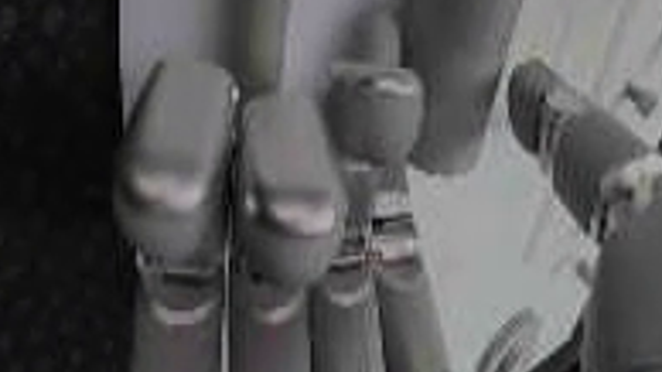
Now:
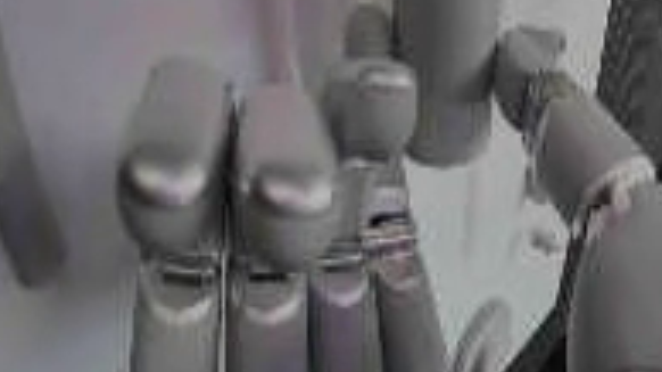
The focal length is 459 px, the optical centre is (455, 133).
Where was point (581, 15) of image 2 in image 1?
[661, 85]
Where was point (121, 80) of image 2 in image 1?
out of view
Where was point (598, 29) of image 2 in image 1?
out of view
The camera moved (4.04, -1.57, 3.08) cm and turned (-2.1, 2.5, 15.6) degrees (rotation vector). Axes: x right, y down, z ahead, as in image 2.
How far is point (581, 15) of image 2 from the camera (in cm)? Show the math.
Same point in image 1: (661, 85)
Lens distortion: too large to triangulate
Depth ~ 29.4 cm
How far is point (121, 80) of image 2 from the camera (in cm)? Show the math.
Same point in image 1: out of view, so can't triangulate
Depth ~ 9.8 cm
